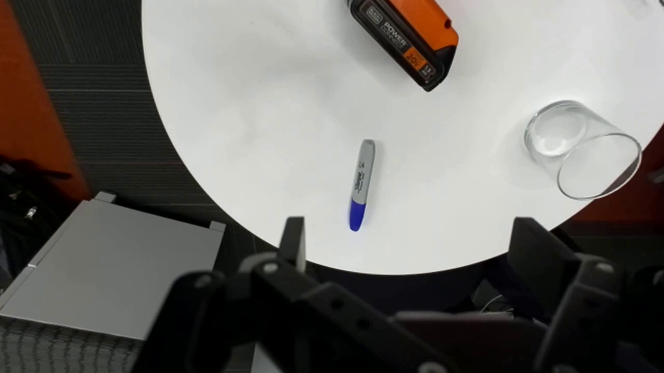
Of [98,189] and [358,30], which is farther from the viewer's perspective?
[98,189]

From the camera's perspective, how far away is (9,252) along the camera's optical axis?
1.336m

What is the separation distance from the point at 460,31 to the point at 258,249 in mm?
1333

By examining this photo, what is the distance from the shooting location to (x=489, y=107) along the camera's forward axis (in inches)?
17.71

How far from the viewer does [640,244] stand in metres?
1.677

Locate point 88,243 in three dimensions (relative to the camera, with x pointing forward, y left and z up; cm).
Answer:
(116.6, 75.2, -17.3)

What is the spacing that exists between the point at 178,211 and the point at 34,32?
682mm

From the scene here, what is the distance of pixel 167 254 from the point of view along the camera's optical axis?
124.4 centimetres

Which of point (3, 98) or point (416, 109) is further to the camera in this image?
point (3, 98)

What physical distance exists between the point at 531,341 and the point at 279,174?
431 mm

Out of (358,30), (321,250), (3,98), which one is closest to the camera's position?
(358,30)

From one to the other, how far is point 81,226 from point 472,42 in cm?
126.8

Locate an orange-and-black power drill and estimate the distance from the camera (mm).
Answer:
[410,44], 344 mm

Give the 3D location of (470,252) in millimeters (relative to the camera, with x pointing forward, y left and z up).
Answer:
(601, -212, -103)

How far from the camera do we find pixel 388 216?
0.551m

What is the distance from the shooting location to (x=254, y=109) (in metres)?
0.443

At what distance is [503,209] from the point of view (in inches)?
21.43

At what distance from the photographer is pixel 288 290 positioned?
10.2 centimetres
